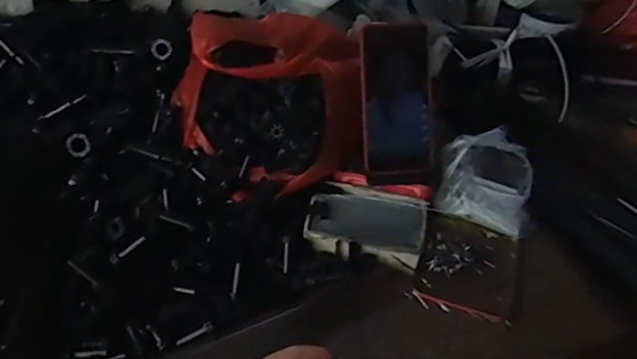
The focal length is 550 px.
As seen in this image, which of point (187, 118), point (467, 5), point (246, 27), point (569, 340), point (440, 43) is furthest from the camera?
point (467, 5)

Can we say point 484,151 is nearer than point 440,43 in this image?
Yes

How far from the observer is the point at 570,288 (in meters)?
0.583

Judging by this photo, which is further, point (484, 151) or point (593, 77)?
point (593, 77)

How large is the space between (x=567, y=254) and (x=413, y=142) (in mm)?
208

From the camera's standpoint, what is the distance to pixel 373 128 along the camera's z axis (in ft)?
2.049

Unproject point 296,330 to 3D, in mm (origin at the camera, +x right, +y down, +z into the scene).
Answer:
(-21, 145, 534)

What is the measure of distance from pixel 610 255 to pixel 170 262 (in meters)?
0.463

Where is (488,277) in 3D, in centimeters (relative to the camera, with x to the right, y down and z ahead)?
(18.3, 10.5, 59.7)

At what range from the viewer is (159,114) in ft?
2.132

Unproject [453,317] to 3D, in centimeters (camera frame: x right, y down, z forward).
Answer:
(13.8, 14.1, 56.5)

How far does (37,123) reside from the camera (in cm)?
65.4

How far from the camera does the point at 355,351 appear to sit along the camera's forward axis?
532mm

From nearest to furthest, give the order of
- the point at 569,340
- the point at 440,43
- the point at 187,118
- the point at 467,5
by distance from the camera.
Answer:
1. the point at 569,340
2. the point at 187,118
3. the point at 440,43
4. the point at 467,5

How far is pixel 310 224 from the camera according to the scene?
23.92 inches

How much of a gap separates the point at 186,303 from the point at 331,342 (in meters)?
0.146

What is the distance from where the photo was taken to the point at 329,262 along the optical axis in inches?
23.25

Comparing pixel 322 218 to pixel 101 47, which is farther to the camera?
pixel 101 47

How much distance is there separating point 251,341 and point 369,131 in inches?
10.25

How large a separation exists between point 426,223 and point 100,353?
0.354 metres

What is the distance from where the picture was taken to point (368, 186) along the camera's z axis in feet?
2.094

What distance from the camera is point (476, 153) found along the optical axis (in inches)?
25.98

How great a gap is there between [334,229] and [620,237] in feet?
1.013
